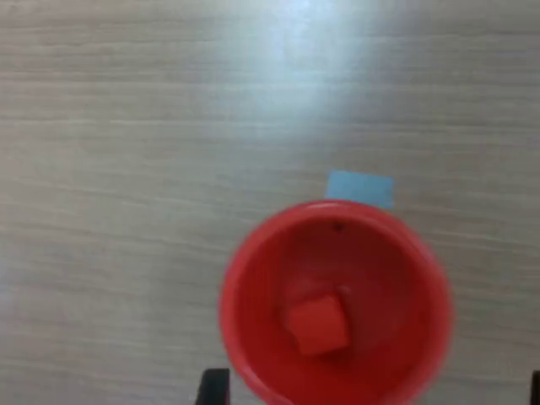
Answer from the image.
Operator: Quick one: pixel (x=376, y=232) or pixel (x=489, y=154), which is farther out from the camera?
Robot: pixel (x=489, y=154)
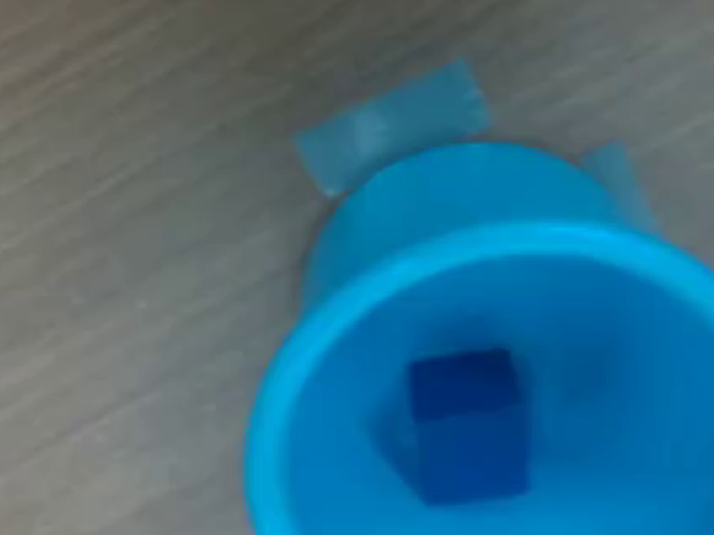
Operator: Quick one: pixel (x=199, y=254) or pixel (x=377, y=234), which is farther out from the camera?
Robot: pixel (x=199, y=254)
